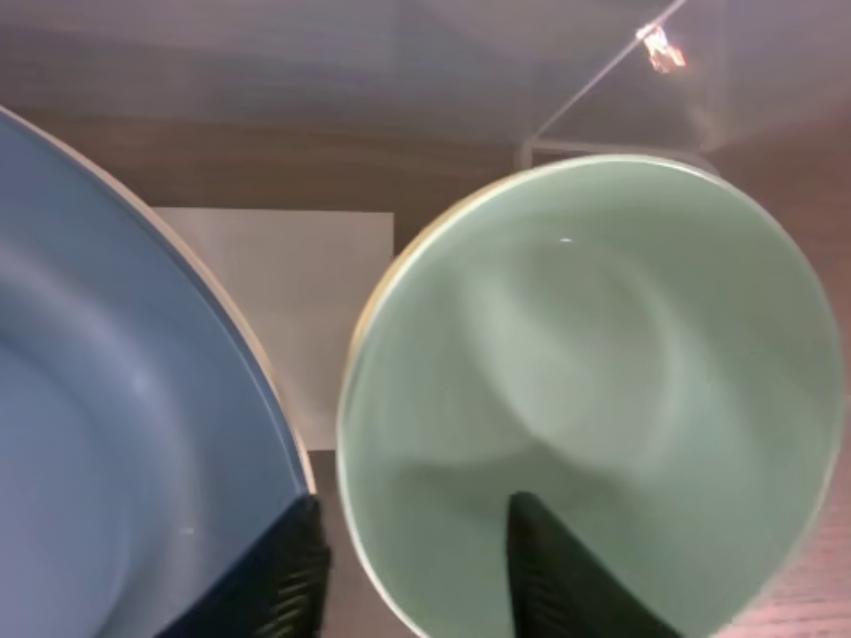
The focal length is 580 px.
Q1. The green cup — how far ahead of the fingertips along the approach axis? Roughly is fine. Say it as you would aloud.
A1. Three inches.

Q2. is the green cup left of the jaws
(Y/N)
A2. N.

